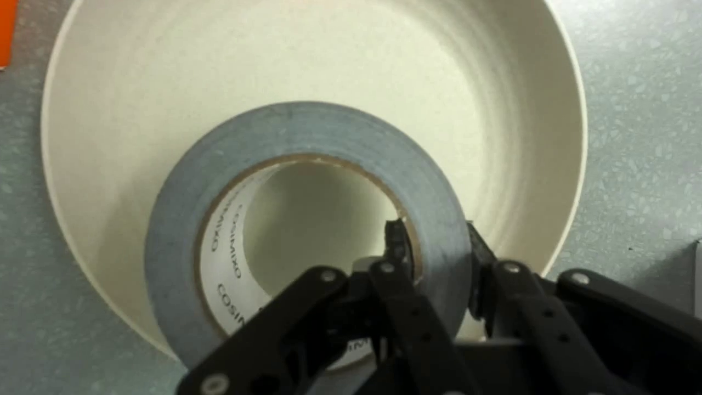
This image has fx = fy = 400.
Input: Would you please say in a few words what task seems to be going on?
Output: Picking up or placing a tape roll
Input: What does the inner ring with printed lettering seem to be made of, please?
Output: Cardboard or paper
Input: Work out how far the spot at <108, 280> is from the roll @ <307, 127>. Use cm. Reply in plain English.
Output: Taking depth into account, the spot at <108, 280> and the roll @ <307, 127> are 14.4 centimetres apart.
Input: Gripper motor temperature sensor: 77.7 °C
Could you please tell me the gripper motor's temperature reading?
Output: 77.7 °C
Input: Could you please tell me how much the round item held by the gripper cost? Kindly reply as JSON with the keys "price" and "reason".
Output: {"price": null, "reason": "The price can't be told from the photo."}
